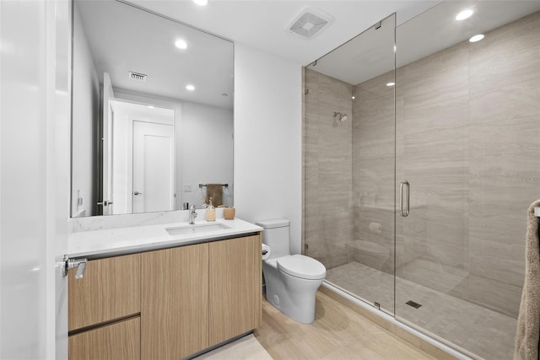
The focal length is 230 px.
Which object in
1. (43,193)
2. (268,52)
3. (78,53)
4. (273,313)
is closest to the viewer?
(43,193)

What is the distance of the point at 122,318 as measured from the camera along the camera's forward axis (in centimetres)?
127

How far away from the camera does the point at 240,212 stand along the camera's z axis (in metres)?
2.27

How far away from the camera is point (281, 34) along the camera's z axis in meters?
2.15

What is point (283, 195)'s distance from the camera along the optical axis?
257 cm

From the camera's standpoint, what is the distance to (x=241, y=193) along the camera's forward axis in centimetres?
228

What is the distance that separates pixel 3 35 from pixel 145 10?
200 centimetres

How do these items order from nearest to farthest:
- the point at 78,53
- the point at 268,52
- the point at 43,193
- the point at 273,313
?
the point at 43,193, the point at 78,53, the point at 273,313, the point at 268,52

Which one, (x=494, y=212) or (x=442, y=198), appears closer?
(x=494, y=212)

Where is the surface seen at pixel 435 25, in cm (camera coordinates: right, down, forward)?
(137, -128, 193)

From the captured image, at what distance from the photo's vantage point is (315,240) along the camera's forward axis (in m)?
2.69

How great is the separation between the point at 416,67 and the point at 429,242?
1682 millimetres

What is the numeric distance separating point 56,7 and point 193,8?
155 centimetres

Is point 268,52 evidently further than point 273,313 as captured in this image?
Yes

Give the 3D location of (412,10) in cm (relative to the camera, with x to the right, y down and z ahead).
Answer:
(114, -136, 188)

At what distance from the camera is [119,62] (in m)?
1.76

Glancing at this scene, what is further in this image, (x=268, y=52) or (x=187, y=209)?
(x=268, y=52)

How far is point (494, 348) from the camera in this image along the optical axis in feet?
5.08

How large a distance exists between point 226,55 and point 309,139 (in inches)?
48.6

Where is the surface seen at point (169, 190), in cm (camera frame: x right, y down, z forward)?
(-84, 9, 194)

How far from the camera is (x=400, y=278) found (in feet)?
7.29

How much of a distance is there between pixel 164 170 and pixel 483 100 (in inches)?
103

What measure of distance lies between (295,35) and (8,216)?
2377 mm
